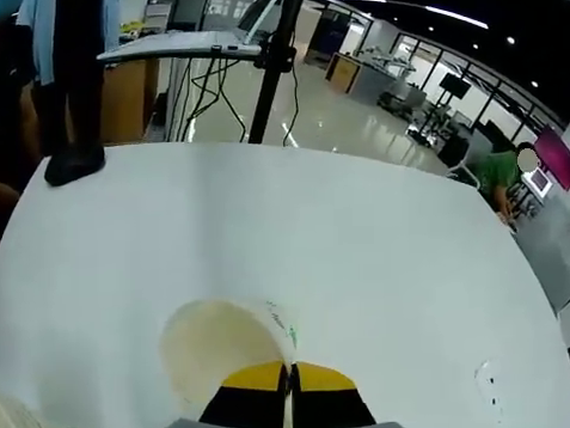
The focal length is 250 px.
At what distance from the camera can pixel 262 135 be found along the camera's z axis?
611mm

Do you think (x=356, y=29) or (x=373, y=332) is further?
(x=356, y=29)

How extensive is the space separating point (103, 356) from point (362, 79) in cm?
468.2

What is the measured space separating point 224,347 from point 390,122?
14.608ft

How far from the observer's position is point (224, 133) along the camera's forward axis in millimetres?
1922

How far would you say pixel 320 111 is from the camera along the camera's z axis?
9.632 feet

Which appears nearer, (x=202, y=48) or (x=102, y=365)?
(x=102, y=365)

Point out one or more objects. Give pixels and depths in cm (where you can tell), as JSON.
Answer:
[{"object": "standing person", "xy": [79, 42]}, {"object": "laptop stand", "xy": [274, 44], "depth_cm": 44.7}, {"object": "held cup", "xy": [212, 362], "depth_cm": 11.2}, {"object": "table", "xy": [382, 257], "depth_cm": 31.3}]

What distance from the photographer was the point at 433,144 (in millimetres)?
3588

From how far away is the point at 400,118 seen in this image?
172.78 inches

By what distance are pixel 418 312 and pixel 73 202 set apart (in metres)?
0.451

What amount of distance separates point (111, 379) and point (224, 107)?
2546 mm

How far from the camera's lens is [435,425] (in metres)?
0.156

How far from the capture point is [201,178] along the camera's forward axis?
31.9 cm

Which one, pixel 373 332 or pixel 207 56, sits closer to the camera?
pixel 373 332

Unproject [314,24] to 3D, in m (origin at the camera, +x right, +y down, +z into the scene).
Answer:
(0.637, -4.253, 4.392)

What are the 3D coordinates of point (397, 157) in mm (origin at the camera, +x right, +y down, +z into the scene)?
(1289, -680, 2655)

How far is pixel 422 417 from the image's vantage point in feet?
0.534
